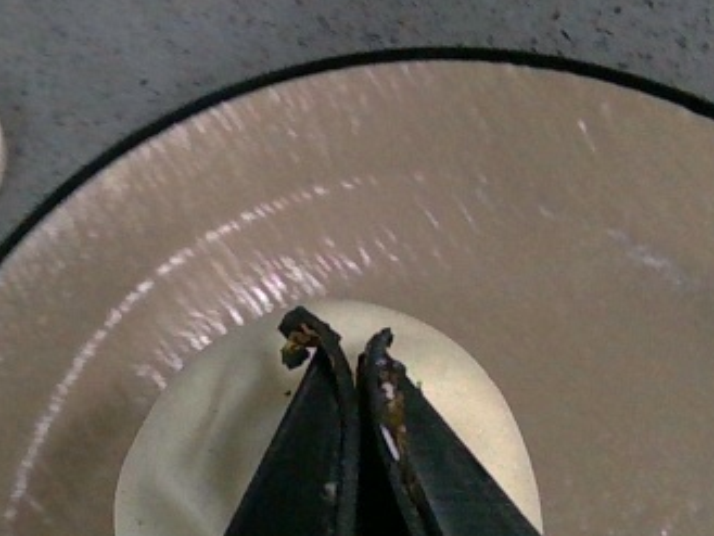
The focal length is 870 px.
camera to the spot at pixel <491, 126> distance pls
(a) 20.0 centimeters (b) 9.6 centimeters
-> a
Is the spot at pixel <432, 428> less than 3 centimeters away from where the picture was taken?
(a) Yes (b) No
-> b
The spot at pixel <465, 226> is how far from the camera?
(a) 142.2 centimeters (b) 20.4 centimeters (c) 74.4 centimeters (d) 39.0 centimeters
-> b
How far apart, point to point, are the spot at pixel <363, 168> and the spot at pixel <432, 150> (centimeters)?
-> 1.7 centimeters
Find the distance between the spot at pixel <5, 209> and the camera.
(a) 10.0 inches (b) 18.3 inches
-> a
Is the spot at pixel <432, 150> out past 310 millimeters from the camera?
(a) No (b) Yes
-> a
